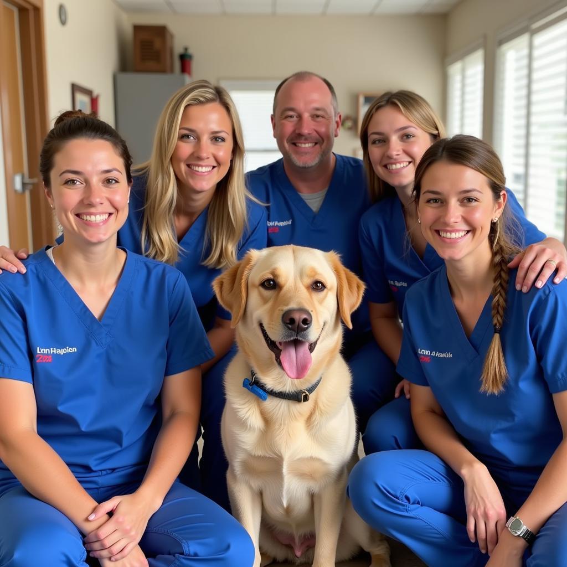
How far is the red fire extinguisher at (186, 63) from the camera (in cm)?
690.2
